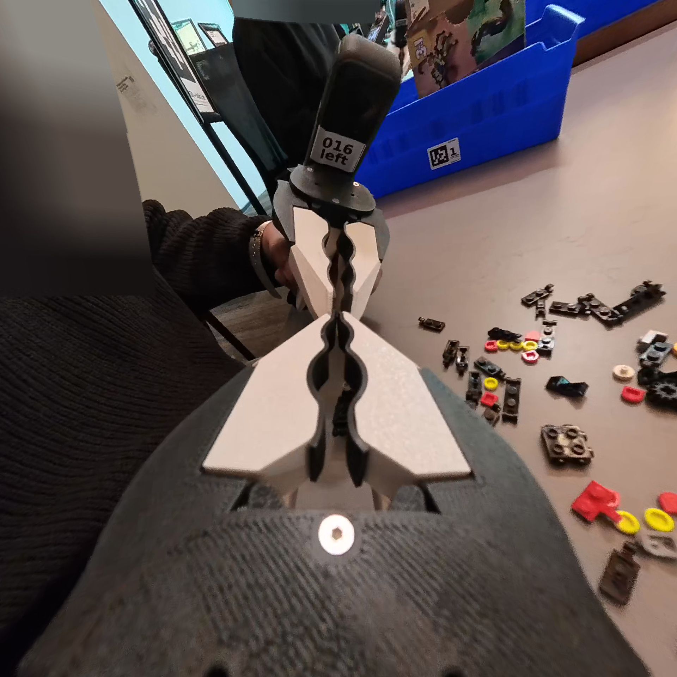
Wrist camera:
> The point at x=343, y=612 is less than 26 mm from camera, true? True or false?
False.
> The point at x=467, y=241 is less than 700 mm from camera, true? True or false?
True.
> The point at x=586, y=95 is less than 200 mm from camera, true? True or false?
False.
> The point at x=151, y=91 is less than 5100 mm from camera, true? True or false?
True.
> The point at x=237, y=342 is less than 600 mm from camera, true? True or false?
False.
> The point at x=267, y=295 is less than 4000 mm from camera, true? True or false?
True.
